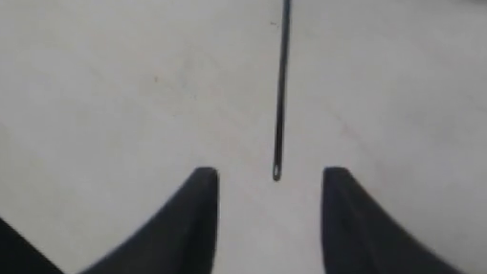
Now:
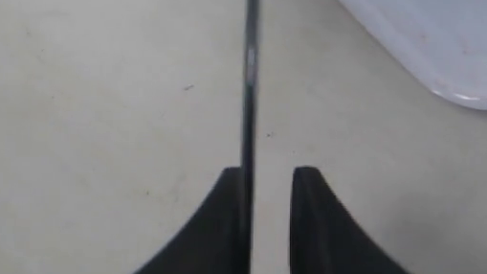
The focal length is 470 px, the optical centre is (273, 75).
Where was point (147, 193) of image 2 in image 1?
[156, 79]
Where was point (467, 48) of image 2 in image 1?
out of view
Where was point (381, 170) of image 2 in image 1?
[377, 53]
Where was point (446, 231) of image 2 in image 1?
[435, 108]
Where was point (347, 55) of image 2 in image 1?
out of view
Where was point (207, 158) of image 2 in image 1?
[212, 46]
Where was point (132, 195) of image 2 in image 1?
[141, 82]
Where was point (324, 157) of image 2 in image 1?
[324, 42]
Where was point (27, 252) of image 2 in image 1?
[41, 138]
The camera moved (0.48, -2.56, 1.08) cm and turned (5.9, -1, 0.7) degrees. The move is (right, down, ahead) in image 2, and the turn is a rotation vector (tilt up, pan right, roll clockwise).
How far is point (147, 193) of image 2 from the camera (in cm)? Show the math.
Match in image 1: (156, 79)
Lens distortion: small
Corrected for the turn = (156, 79) rotated by (-5.9, 1, -0.7) degrees = (164, 129)
Parallax in y = 129 - 193 = -64 px
Pixels from centre = 129 - 75 = 54 px
Depth = (focal length * move down - pixels from centre * move ahead) / parallax = (470 * (-2.56) - 54 * 1.08) / (-64) = (-1203.2 - 58.32) / (-64) = -1261.52 / (-64) = 19.7 cm
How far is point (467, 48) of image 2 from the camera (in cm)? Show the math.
Match in image 1: out of view, so can't triangulate
Depth by eye ≈ 16.7 cm
